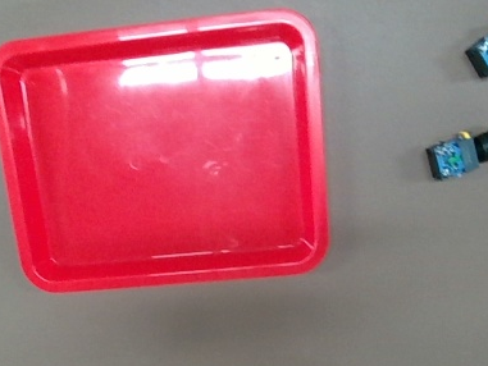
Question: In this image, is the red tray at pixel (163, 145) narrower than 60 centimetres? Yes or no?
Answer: yes

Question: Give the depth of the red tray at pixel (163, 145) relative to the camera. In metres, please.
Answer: 0.532

